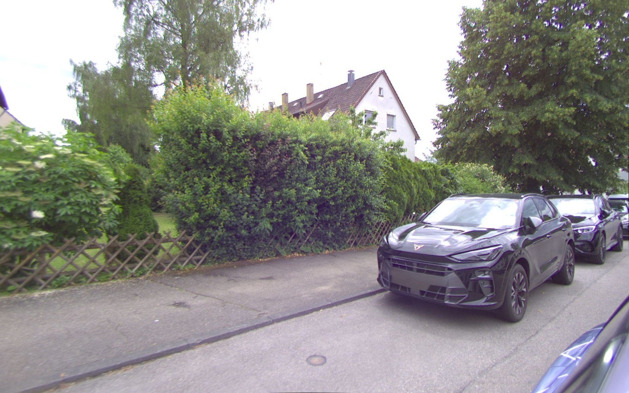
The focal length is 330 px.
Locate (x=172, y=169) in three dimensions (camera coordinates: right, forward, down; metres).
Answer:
(-2.75, 6.50, -0.45)

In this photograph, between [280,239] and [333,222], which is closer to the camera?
[280,239]

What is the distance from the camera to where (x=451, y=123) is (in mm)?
21050

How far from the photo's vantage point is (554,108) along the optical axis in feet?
52.7

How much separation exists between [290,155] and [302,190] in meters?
0.78

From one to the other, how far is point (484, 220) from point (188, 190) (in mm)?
5337

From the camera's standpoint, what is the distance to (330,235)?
794cm

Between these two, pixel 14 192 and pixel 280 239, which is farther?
pixel 280 239

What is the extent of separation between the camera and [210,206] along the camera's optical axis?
5.98m

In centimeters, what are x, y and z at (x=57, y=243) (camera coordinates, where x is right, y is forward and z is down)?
(-395, 508, 76)

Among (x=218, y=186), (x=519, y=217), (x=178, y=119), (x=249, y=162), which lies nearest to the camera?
(x=519, y=217)

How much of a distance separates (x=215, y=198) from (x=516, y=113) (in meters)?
17.5

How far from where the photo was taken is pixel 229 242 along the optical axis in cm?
639

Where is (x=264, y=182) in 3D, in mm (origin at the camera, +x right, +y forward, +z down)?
(-940, 6646, -203)

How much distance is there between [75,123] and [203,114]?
4530 cm

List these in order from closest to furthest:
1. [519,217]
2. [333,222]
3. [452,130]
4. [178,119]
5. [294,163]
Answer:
[519,217], [178,119], [294,163], [333,222], [452,130]

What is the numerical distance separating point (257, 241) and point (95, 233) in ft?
9.43

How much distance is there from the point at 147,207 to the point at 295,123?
332 centimetres

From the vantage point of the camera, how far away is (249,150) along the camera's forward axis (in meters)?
6.13

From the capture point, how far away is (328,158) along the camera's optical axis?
7.79 m

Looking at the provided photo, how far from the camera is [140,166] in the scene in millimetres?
6131

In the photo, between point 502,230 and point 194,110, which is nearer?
point 502,230

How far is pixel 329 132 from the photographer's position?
7.69 m
